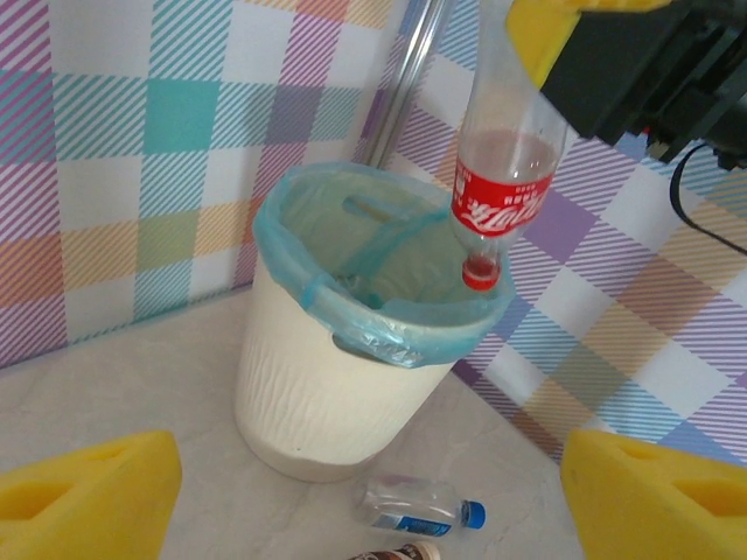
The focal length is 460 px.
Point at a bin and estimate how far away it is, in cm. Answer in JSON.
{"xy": [364, 315], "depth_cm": 36.8}
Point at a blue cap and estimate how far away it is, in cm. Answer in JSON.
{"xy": [475, 518], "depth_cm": 55.6}
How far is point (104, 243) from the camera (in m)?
0.55
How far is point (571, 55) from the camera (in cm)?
19.5
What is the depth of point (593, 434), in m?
0.09
